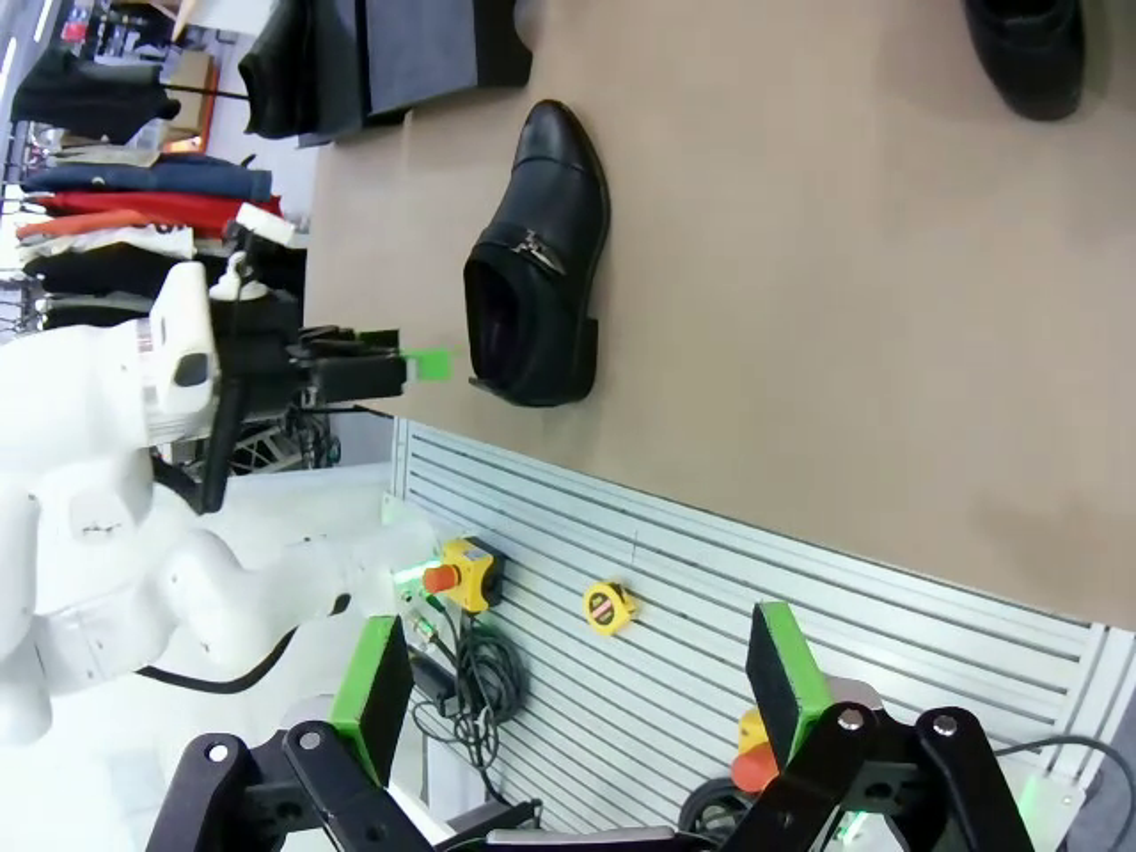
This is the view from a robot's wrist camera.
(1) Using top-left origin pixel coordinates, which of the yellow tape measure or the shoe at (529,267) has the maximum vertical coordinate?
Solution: the yellow tape measure
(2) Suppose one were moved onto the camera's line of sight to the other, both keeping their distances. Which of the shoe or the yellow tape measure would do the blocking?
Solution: the shoe
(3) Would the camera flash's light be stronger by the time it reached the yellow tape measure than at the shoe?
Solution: no
